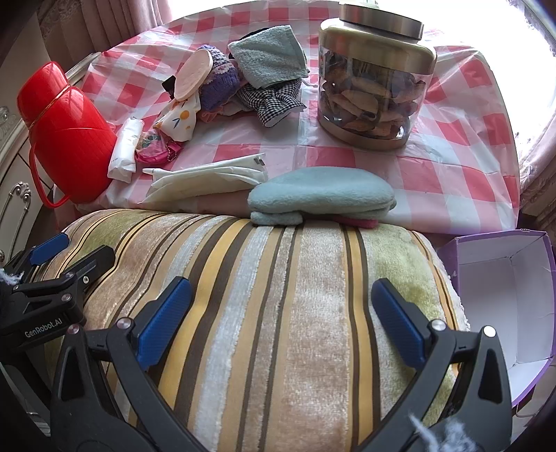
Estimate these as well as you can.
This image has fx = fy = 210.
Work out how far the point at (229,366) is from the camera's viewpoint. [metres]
0.08

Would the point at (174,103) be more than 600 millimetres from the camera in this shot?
No.

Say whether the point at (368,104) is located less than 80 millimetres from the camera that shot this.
No.

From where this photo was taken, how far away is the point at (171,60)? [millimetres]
395

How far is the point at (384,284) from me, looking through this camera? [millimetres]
97

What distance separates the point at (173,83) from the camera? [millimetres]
293

